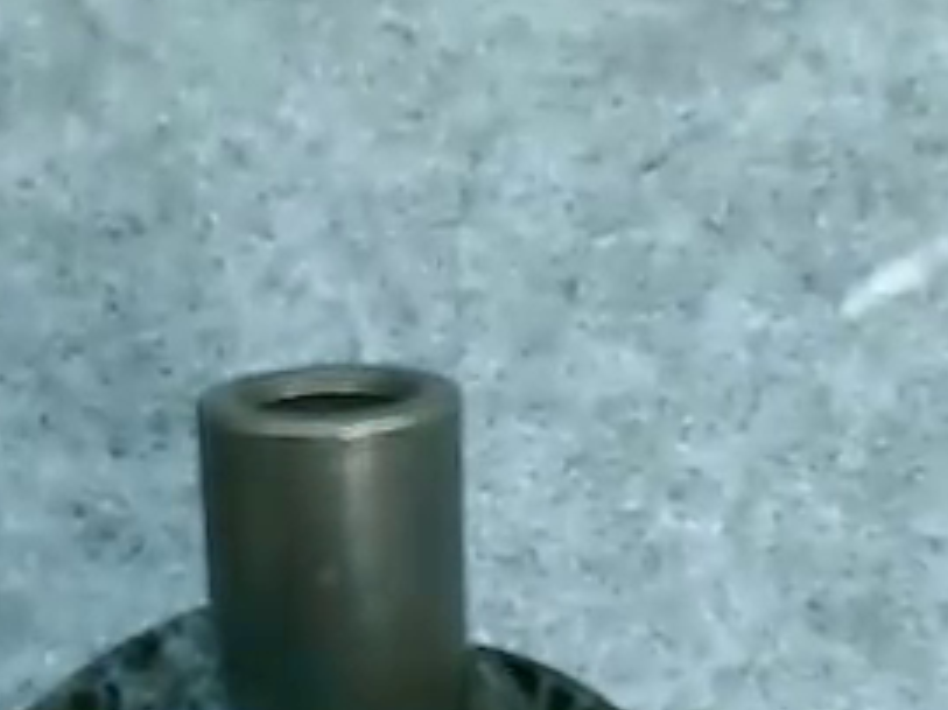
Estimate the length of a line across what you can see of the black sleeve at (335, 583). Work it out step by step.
Physical size ~ 1.7 cm
Edge pixels: (209, 590), (464, 577)
Apparent size = sqrt((464 - 209)**2 + (590 - 577)**2) = 255 px
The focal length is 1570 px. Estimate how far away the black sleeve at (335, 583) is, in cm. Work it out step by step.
Depth = focal length * physical size / apparent size = 1570 * 1.7 / 255 = 10.5 cm
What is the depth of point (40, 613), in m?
0.154
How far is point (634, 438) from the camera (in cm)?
15.8
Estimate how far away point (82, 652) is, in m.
0.154
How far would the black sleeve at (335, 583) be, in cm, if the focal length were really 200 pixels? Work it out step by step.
Depth = focal length * physical size / apparent size = 200 * 1.7 / 255 = 1.3 cm
